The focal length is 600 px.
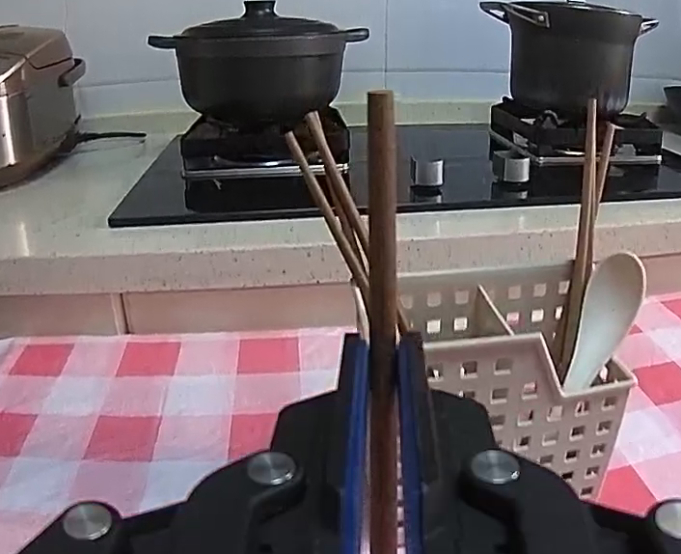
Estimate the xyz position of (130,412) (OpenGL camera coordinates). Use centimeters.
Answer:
(-17.2, -11.4, -46.2)

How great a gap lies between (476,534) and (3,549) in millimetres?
370

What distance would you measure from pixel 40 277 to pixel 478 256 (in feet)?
1.381

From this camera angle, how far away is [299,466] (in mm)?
84

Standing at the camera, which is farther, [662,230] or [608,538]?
[662,230]

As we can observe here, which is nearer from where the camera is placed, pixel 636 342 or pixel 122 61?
pixel 636 342

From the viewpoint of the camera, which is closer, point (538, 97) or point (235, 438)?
point (235, 438)

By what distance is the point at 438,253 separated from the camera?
0.548 m

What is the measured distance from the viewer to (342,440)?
90 millimetres

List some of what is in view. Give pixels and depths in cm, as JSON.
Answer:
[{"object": "red-and-white checked cloth", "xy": [116, 442], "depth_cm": 42.5}, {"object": "white perforated utensil basket", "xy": [541, 402], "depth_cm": 29.3}, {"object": "black hob", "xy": [435, 178], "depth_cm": 64.2}, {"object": "white spoon", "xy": [608, 316], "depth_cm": 32.3}, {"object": "brown chopstick", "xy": [383, 249], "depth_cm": 12.4}]

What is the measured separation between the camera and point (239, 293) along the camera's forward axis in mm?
562

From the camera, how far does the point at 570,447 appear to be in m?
0.311

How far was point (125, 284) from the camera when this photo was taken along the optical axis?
53.3 centimetres

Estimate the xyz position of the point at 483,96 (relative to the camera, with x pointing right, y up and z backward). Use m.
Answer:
(0.277, 0.348, -1.095)

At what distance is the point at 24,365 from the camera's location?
0.519 metres

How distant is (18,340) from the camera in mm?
561

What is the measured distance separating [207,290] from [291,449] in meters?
0.473

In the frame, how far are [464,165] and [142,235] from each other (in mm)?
419
